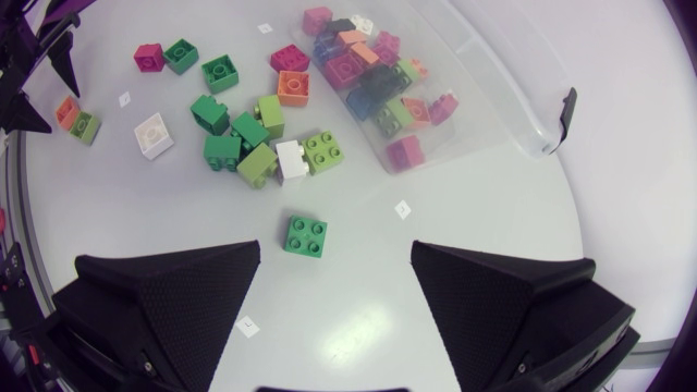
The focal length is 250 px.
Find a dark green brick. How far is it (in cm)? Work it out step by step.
Pixel: (307, 235)
Opposite edges: (302, 254), (309, 217)
Size in pixels = √((309 − 302)² + (254 − 217)²) = 38 px
Actual size ≈ 3.2 cm
Depth = focal length × actual size / size in pixels = 250 × 3.2 / 38 = 21.1 cm
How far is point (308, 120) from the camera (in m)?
0.251
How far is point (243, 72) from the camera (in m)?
0.244
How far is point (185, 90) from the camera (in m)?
0.220
